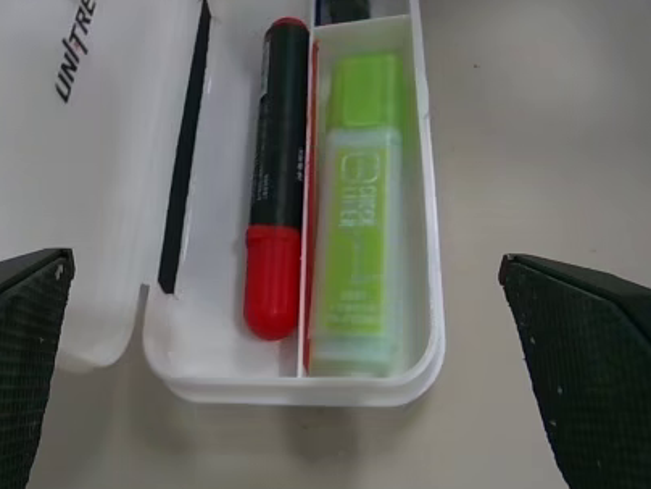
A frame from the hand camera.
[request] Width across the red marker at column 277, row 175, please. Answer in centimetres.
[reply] About 1.7 cm.
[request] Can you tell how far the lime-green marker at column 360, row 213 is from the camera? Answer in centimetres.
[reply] About 19.7 cm.
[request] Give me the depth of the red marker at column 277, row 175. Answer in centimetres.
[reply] About 20.9 cm.
